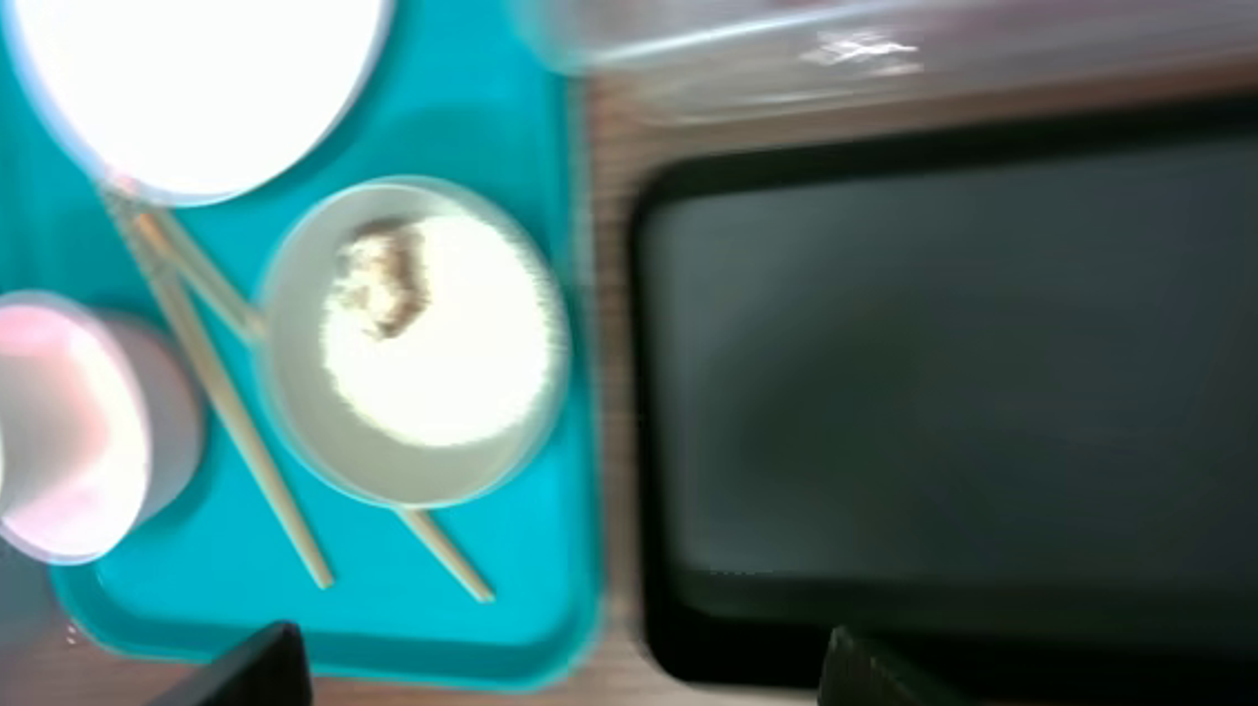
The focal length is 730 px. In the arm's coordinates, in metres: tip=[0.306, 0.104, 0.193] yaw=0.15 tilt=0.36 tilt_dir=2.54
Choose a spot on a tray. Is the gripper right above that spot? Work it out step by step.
Tray: pixel (960, 377)
Going straight down, the gripper lands at: (699, 399)
Gap right in the image ≈ 0.091 m
Gap up in the image ≈ 0.014 m
Image right, in the arm's axes = (cos(yaw), sin(yaw)) = (cos(0.15), sin(0.15)) = (0.989, 0.149)
Image up, in the arm's axes = (-sin(yaw), cos(yaw)) = (-0.149, 0.989)
Move = gap right × image right + gap up × image up = 0.091 × (0.989, 0.149) + 0.014 × (-0.149, 0.989) = (0.088, 0.027) m
New position = tip + move = (0.306, 0.104) + (0.088, 0.027) = (0.394, 0.131) m
Length of the move = √(0.088² + 0.027²) = 0.092 m
Lined up (within 0.02 m)? 0.092 ≥ 0.02, so no
